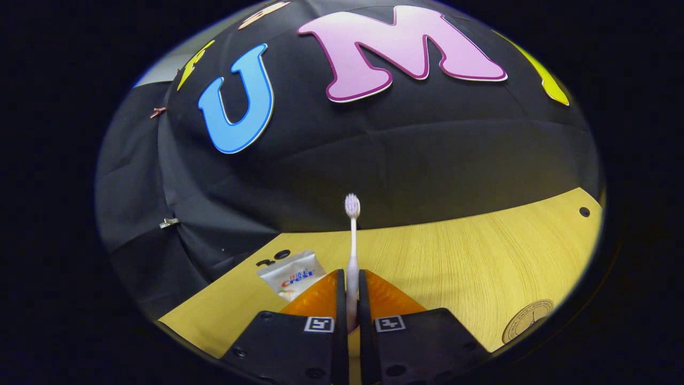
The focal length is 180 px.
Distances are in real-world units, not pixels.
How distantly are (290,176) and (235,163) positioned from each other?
0.194 meters

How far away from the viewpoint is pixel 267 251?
0.478m

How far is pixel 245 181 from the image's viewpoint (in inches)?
17.86

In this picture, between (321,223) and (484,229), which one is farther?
(321,223)

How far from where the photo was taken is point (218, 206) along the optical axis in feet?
1.752

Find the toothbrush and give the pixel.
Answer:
(354, 267)

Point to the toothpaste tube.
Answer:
(290,274)

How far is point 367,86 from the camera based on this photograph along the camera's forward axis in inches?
9.07

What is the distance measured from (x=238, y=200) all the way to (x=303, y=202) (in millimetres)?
262

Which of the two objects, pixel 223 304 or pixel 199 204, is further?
pixel 199 204

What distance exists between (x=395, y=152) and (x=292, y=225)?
0.398 m

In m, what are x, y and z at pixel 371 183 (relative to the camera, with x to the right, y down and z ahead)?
(0.060, -0.034, 0.359)

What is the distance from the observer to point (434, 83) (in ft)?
0.650

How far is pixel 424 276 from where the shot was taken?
0.740 ft

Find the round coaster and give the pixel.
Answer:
[528,319]

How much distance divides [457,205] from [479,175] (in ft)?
0.309

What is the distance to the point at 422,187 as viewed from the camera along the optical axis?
1.086 ft

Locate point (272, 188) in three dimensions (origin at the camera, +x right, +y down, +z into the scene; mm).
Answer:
(-190, -27, 441)

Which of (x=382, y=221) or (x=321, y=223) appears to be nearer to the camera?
(x=382, y=221)

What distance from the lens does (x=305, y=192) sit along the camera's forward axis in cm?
42.4
